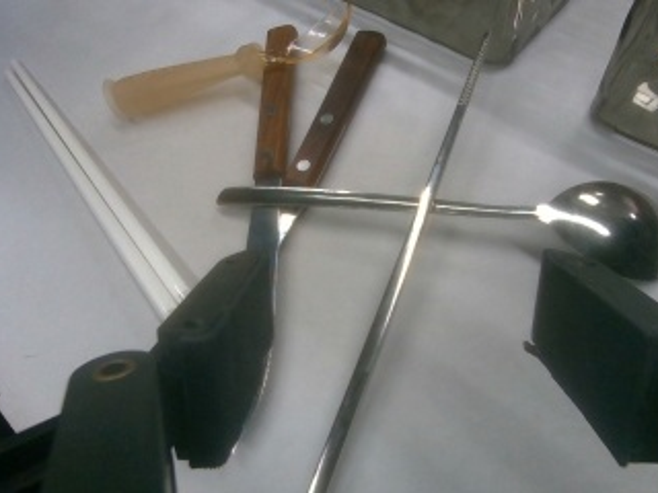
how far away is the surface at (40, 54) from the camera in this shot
0.281 m
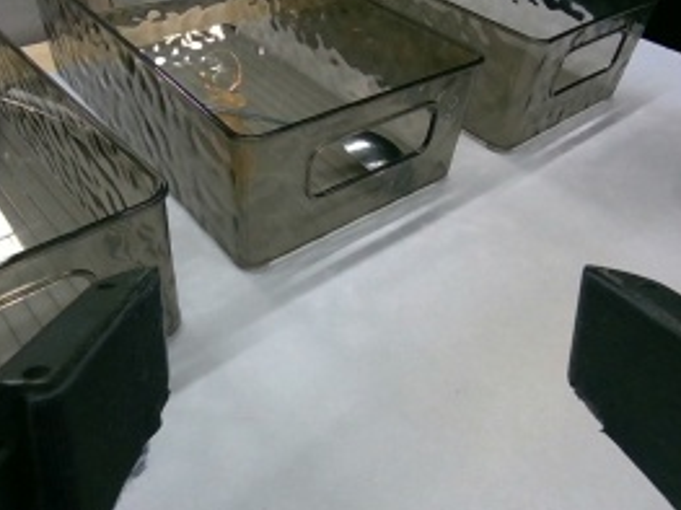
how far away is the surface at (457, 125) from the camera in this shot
0.314 m
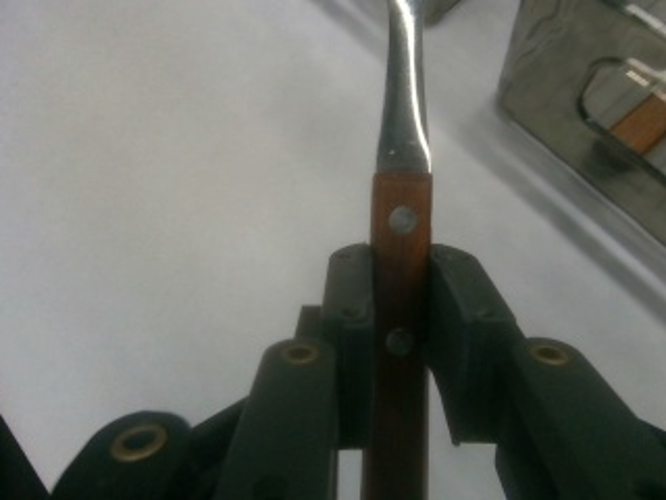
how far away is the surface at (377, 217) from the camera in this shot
0.086 m
